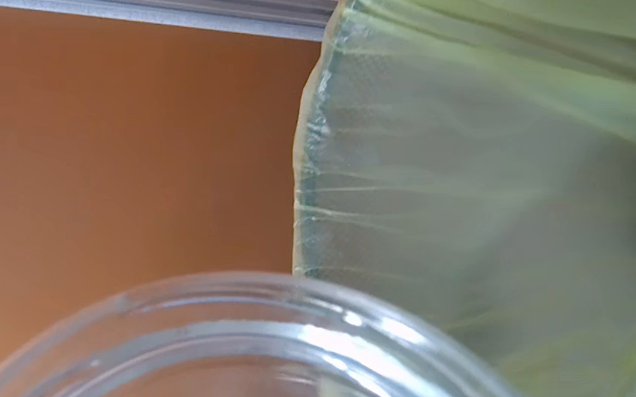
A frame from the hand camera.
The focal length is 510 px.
The distance between the lens and point column 92, row 13 is twenty-four inches.
The straight-line distance between point column 208, row 13 and point column 423, row 295 is twenty inches.
From the lens, point column 578, row 92 is about eleven inches away.
